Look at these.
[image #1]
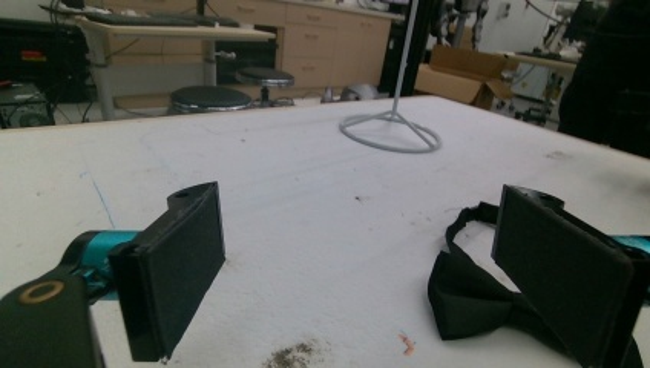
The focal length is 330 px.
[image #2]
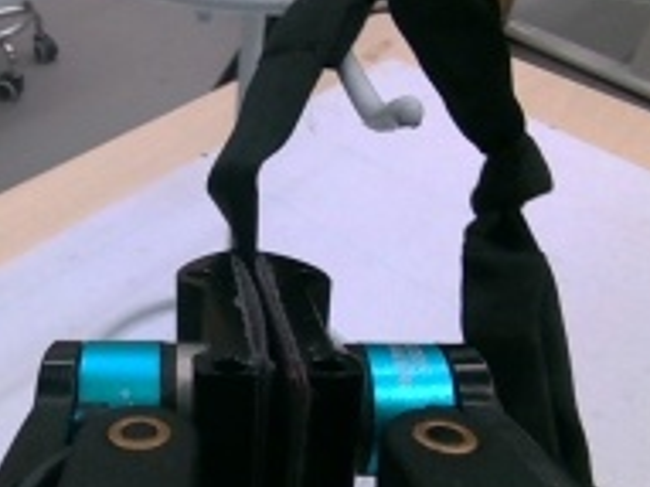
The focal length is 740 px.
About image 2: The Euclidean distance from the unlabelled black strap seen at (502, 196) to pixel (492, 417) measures 6 centimetres.
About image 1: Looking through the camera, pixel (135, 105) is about 186 centimetres away.
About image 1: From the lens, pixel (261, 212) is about 24 centimetres away.
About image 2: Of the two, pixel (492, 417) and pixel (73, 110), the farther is pixel (73, 110).
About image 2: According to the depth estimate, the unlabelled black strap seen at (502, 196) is 14 centimetres from the camera.
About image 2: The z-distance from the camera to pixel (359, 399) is 8 centimetres.
